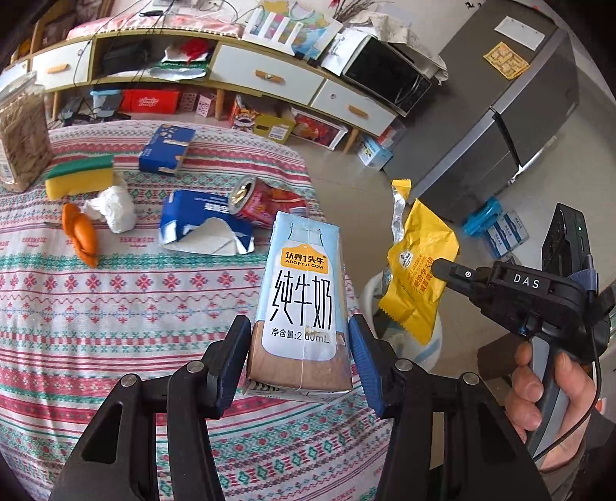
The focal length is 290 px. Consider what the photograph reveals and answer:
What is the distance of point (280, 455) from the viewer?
16.4 centimetres

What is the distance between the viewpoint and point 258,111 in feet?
3.091

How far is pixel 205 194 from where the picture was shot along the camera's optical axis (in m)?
0.255

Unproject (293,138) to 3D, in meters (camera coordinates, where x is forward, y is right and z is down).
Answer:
(1.123, -0.035, -0.637)

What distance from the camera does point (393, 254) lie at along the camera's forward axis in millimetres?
201

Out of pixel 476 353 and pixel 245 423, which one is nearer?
pixel 245 423

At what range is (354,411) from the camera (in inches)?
8.82

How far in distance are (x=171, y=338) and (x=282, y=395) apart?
0.465 feet

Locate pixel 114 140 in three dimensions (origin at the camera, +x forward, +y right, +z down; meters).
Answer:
(0.244, -0.285, -0.184)

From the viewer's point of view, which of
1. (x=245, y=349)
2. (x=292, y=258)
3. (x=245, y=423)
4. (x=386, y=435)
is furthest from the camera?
(x=386, y=435)

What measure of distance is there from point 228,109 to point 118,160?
0.872 m

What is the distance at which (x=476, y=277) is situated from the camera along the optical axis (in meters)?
0.130

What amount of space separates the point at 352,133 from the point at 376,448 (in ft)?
4.498

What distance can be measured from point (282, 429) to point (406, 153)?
4.841 feet

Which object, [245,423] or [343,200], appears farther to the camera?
[343,200]

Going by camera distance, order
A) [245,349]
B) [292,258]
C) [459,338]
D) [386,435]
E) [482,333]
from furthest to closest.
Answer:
[482,333], [459,338], [386,435], [292,258], [245,349]

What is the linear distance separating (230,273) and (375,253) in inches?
31.02

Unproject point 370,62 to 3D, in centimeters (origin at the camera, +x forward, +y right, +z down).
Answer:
(73.3, 30.8, -86.4)

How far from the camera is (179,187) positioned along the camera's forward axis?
0.877 ft

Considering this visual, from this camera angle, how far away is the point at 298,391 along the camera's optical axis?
8.4 cm

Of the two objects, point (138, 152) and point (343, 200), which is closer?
point (138, 152)

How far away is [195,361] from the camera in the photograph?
0.227 ft

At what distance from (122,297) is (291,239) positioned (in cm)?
17.4
